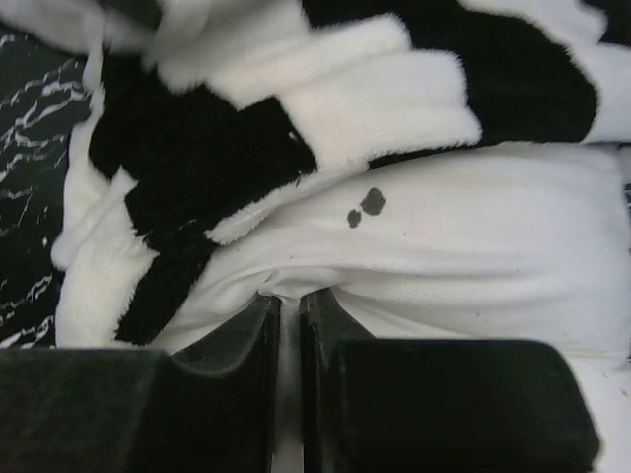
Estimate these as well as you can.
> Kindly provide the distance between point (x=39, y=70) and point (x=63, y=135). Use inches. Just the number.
3.8
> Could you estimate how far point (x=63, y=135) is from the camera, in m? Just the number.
0.403
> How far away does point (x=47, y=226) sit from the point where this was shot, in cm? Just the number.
37.7
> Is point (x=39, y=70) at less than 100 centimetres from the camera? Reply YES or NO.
YES
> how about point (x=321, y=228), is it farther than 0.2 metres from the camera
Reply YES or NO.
NO
